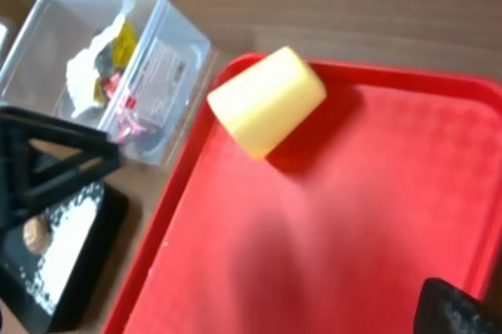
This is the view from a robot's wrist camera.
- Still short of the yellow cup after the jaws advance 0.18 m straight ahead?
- yes
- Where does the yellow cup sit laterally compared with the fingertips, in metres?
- 0.049 m to the right
